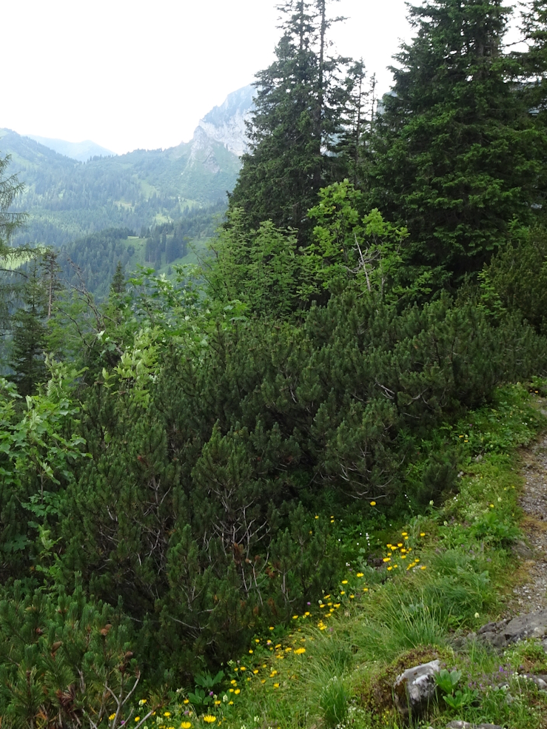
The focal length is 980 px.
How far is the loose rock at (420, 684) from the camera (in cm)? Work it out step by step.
Edges: (417, 665), (417, 716)
Actual span ≈ 16.7 cm
Span in the image = 716 − 665 = 51 px
Distance from the camera = focal length × actual span / span in the image = 980 × 16.7 / 51 = 320.9 cm
